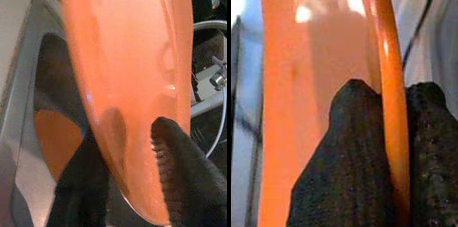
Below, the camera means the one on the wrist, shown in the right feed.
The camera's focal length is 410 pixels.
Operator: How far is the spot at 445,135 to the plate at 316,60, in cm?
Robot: 11.1 cm
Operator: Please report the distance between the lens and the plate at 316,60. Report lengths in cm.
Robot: 17.6 cm
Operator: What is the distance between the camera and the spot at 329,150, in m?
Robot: 0.072 m
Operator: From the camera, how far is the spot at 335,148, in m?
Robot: 0.071 m
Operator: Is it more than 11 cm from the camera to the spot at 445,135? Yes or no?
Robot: no
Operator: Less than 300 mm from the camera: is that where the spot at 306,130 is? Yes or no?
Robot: yes
